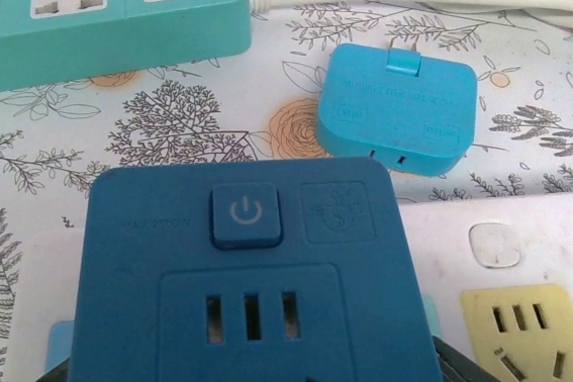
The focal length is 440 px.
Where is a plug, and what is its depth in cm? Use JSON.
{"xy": [397, 101], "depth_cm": 18.3}
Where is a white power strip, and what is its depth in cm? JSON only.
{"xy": [544, 241], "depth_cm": 14.2}
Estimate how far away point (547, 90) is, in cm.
20.5
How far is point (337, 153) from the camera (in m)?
0.187
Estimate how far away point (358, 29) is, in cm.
22.4
